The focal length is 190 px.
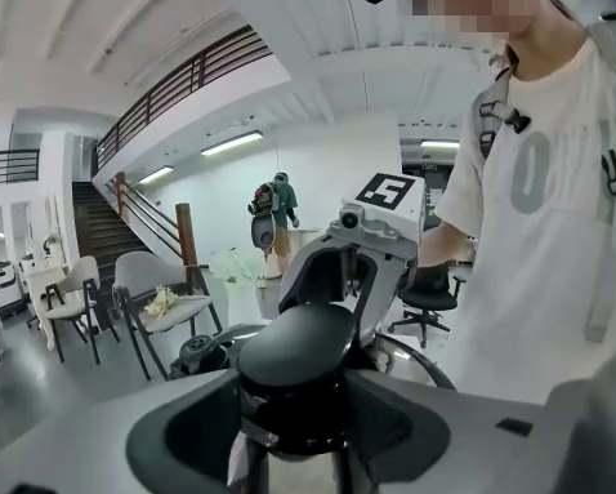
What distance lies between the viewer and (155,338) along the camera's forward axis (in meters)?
1.343

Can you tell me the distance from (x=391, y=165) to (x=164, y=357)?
11.786ft

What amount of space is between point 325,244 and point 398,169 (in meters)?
3.163

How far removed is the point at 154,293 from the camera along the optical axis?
36.36 inches

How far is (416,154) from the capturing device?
4048 millimetres

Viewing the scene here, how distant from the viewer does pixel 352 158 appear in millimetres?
2958

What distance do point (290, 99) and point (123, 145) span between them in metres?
3.433

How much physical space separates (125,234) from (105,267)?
0.992 meters

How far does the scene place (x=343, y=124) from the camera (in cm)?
291.3

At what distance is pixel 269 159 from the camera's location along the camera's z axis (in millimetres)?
3280

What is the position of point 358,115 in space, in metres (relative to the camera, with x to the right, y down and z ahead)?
(0.818, -2.073, 2.834)

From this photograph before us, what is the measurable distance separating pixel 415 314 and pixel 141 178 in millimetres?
5663

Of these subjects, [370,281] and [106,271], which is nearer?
[370,281]

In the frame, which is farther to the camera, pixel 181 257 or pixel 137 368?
pixel 181 257

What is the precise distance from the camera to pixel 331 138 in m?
2.992

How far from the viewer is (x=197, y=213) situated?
3.811 m

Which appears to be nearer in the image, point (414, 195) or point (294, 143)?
point (414, 195)

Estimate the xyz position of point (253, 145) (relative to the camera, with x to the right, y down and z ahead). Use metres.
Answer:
(-0.946, -1.870, 3.318)

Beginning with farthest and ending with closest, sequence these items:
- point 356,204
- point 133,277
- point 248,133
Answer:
point 248,133 → point 133,277 → point 356,204

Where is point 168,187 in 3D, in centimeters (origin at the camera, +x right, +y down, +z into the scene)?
(-325.4, -152.3, 394.6)

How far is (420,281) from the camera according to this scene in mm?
1861

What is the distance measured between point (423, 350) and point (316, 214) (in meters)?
2.412

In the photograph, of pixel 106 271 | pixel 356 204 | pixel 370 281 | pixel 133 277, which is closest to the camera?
pixel 370 281
